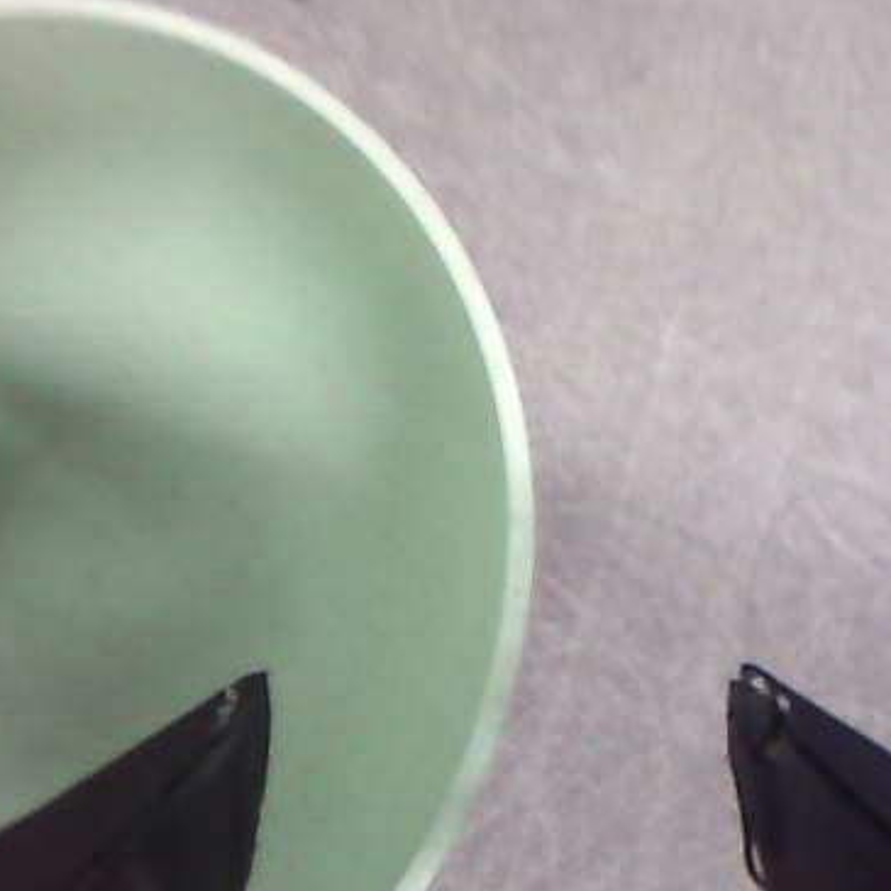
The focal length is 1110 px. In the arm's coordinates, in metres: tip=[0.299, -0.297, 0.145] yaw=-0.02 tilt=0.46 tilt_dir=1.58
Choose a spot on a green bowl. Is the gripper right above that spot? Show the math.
Green bowl: at (208, 296)
Going straight down, the gripper lands at: (514, 703)
Error right in the picture ≈ -0.062 m
Error up in the picture ≈ 0.078 m
Picture right, in the arm's axes = (cos(yaw), sin(yaw)) = (cos(-0.02), sin(-0.02)) = (1.000, -0.020)
Picture up, in the arm's axes = (-sin(yaw), cos(yaw)) = (0.020, 1.000)
Move = error right × picture right + error up × picture up = -0.062 × (1.000, -0.020) + 0.078 × (0.020, 1.000) = (-0.060, 0.079) m
Goal = tip + move = (0.299, -0.297) + (-0.060, 0.079) = (0.239, -0.218) m
Length of the move = √((-0.060)² + 0.079²) = 0.099 m
Lined up (within 0.02 m)? 0.099 ≥ 0.02, so no
